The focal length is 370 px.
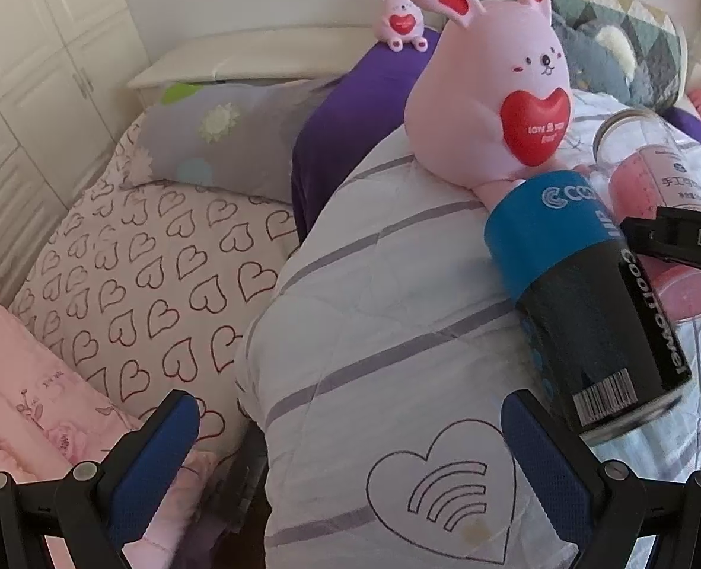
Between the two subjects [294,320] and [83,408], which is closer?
[294,320]

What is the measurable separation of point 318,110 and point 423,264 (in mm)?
449

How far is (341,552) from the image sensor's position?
122 millimetres

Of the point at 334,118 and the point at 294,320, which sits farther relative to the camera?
the point at 334,118

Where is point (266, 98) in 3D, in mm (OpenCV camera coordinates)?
(-209, -466, 817)

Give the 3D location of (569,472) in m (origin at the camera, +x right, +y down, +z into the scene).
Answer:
(0.051, 0.044, 0.066)

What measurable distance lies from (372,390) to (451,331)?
0.047 m

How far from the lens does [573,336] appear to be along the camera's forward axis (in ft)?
0.386

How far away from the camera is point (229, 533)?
68.2cm

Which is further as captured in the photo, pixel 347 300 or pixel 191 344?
pixel 191 344

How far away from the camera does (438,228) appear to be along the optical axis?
0.670ft

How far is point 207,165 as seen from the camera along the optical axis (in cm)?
85.7

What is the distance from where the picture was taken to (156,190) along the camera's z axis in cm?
92.7

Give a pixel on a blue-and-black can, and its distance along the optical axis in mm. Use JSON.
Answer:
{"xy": [582, 306], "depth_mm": 117}

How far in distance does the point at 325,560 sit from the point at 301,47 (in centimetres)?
122.7

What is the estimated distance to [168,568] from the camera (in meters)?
0.357

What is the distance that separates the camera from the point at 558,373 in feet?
0.399

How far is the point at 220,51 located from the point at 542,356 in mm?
1390
